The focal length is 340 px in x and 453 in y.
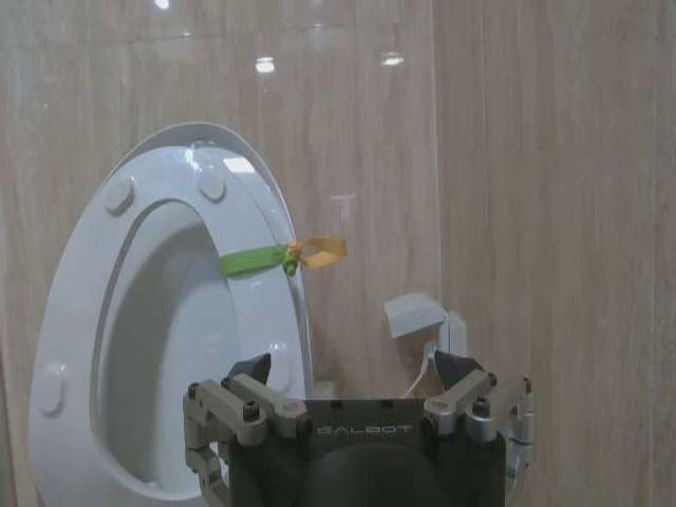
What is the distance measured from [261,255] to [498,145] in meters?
0.412

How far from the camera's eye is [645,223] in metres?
0.307

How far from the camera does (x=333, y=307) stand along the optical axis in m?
0.737

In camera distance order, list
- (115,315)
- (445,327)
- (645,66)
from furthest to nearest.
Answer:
(445,327) → (115,315) → (645,66)

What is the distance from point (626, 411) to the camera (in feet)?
1.086

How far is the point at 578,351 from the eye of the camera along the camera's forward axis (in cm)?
39.6

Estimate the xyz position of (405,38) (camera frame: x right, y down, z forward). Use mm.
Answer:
(139, -359, 744)

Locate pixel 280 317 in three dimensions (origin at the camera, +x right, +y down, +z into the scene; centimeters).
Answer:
(-7.8, 5.7, 43.7)

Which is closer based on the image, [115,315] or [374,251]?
[115,315]

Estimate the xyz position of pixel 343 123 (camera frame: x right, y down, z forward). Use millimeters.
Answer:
(5, -219, 742)

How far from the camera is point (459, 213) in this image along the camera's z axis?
2.308ft

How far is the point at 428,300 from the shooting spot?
67.2cm

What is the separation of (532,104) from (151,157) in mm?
535

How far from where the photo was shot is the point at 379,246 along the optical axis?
0.734 meters

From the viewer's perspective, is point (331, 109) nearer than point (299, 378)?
No

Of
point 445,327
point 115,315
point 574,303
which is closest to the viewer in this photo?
point 574,303

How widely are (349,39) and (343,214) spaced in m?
0.290

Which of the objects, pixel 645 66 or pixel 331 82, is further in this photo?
pixel 331 82

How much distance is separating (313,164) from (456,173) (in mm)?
303

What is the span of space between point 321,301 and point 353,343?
96 mm

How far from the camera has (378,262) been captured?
0.734 metres

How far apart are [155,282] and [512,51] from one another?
61.0cm

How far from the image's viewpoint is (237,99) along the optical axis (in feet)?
2.449
